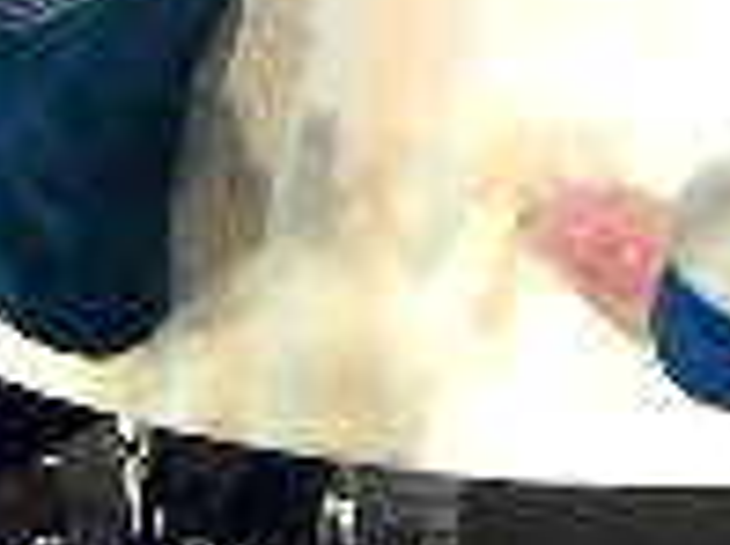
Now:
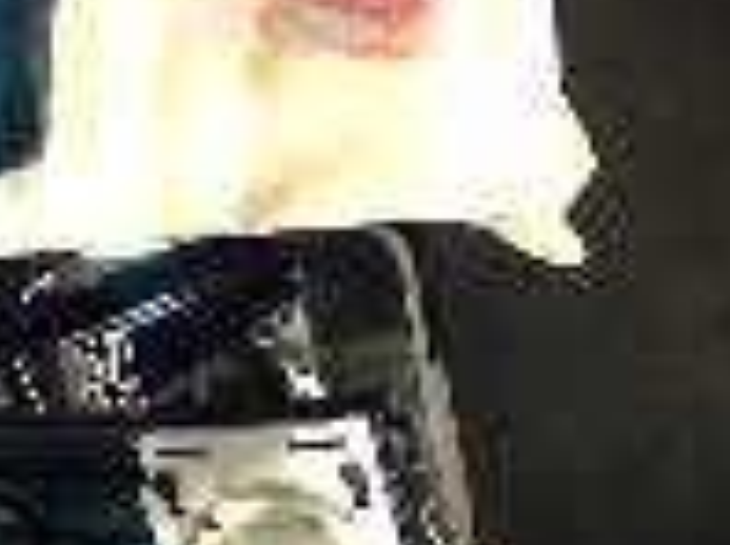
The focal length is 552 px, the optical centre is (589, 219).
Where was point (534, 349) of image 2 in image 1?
hidden
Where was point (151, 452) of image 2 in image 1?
out of view
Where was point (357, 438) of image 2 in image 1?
out of view
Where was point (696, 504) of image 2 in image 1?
out of view
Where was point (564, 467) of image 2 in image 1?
out of view
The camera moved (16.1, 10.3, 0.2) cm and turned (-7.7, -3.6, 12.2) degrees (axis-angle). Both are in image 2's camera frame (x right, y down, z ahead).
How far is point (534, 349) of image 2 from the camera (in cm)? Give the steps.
Match in image 1: hidden, so can't triangulate
Estimated depth ≈ 100.3 cm
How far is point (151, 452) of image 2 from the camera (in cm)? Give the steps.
Match in image 1: out of view, so can't triangulate
Estimated depth ≈ 22.6 cm
